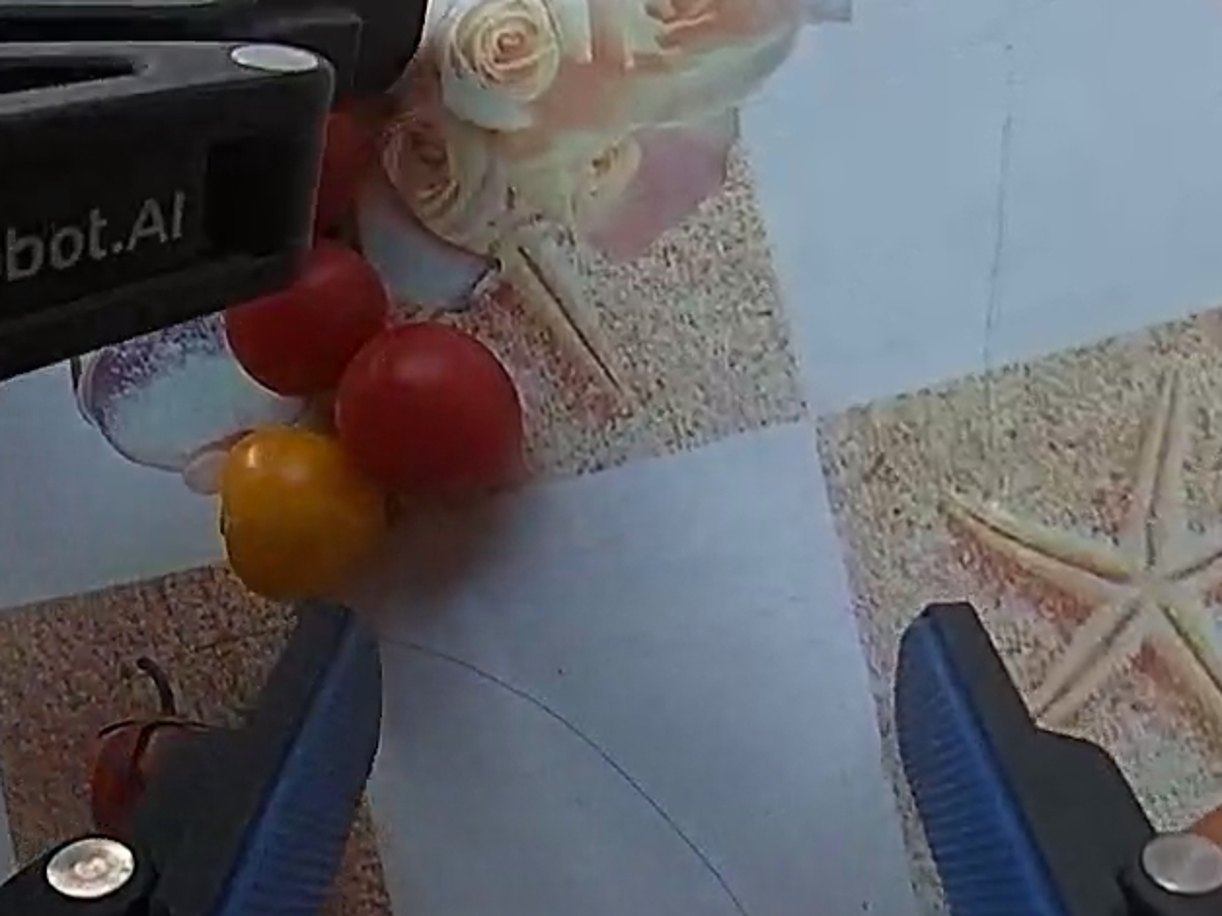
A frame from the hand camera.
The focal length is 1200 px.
If the image were rotated 180 degrees, which side would the yellow tomato seen at x=299, y=511 be on, right or left?
Options: left | right
right
Is the yellow tomato seen at x=299, y=511 lost if only the left half of the frame is kept?
Options: no | yes
no
